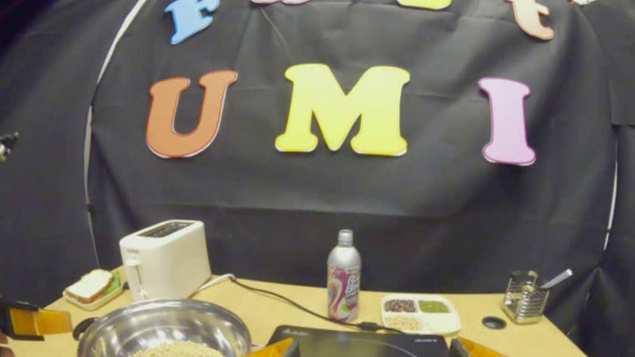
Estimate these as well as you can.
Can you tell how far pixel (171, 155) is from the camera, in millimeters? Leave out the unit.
828
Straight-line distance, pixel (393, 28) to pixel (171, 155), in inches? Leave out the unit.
32
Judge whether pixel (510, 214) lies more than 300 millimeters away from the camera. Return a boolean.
True
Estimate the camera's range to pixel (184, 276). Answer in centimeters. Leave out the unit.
57
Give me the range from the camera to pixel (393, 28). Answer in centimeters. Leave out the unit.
79
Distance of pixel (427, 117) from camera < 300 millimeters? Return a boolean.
False
